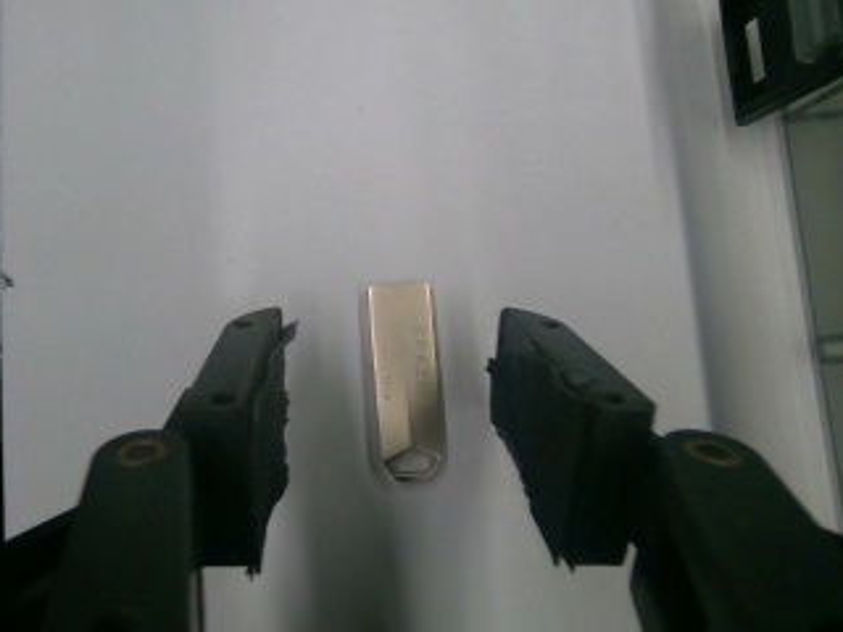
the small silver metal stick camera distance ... 11 cm
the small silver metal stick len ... 4 cm
